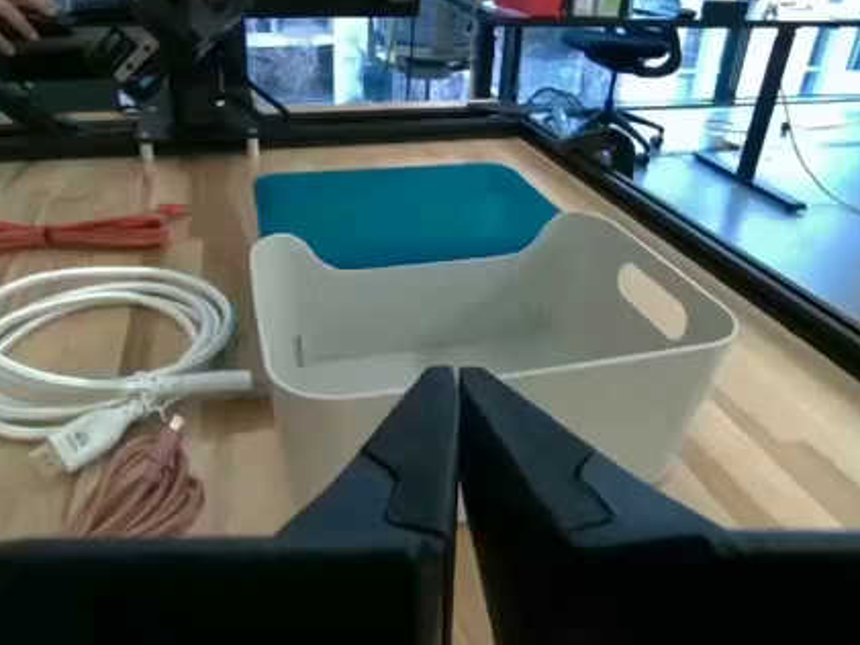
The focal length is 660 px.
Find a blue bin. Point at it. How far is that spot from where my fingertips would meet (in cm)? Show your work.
Where the fingertips would meet: at (465, 391), depth ~ 10.9 cm
Blue bin: at (380, 217), depth ~ 47.9 cm
Ahead = object depth - fingertip depth = 47.9 - 10.9 = 37.0 cm
Right of the fingertips ~ -2.5 cm
Down from the fingertips ~ -6.3 cm
Distance = sqrt(ahead**2 + right**2 + down**2) = sqrt(37.0**2 + (-2.5)**2 + (-6.3)**2) = 37.6 cm
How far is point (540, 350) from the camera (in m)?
0.386
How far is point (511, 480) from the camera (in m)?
0.073
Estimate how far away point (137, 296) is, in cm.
41.3
